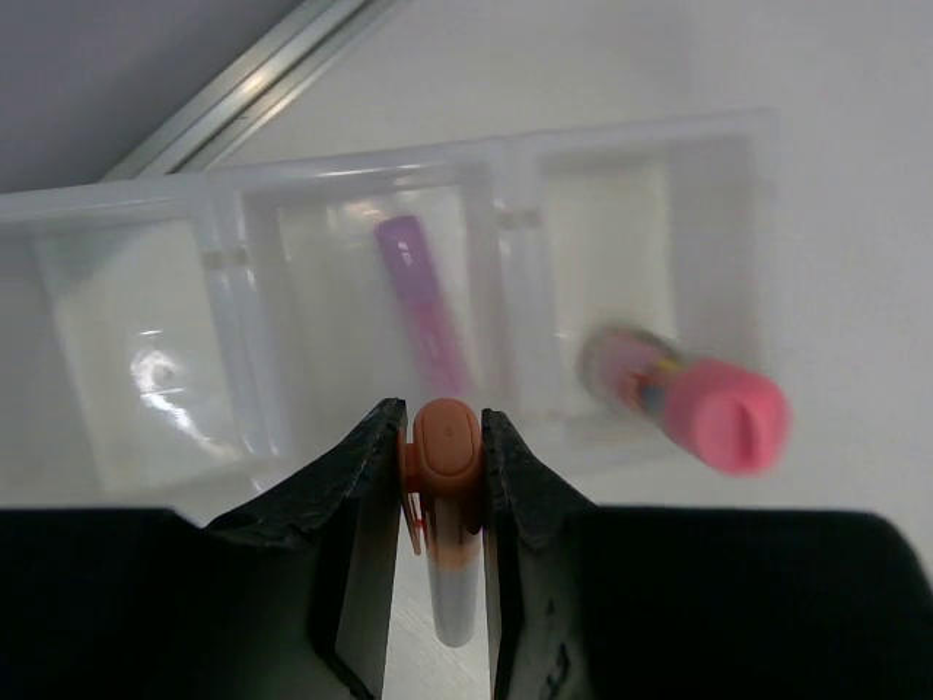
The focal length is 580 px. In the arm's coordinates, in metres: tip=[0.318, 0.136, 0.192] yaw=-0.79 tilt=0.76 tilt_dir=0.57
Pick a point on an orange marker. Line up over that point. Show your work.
Orange marker: at (442, 465)
Spot straight below the gripper: (443, 419)
Offset right in the image ≈ -0.004 m
Offset up in the image ≈ -0.003 m
Image right, in the arm's axes = (cos(yaw), sin(yaw)) = (cos(-0.79), sin(-0.79)) = (0.704, -0.710)
Image up, in the arm's axes = (-sin(yaw), cos(yaw)) = (0.710, 0.704)
Move = offset right × image right + offset up × image up = -0.004 × (0.704, -0.710) + (-0.003) × (0.710, 0.704) = (-0.005, 0.001) m
Target = tip + move = (0.318, 0.136) + (-0.005, 0.001) = (0.313, 0.137) m
Length of the move = √((-0.005)² + 0.001²) = 0.005 m
Already lined up (within 0.02 m)? 0.005 < 0.02, so yes
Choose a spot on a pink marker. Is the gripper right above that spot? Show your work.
Pink marker: at (400, 236)
Spot straight below the gripper: (443, 419)
Offset right in the image ≈ 0.001 m
Offset up in the image ≈ 0.057 m
Image right, in the arm's axes = (cos(yaw), sin(yaw)) = (cos(-0.79), sin(-0.79)) = (0.704, -0.710)
Image up, in the arm's axes = (-sin(yaw), cos(yaw)) = (0.710, 0.704)
Move = offset right × image right + offset up × image up = 0.001 × (0.704, -0.710) + 0.057 × (0.710, 0.704) = (0.041, 0.039) m
Target = tip + move = (0.318, 0.136) + (0.041, 0.039) = (0.359, 0.175) m
Length of the move = √(0.041² + 0.039²) = 0.057 m
Lined up (within 0.02 m)? 0.057 ≥ 0.02, so no
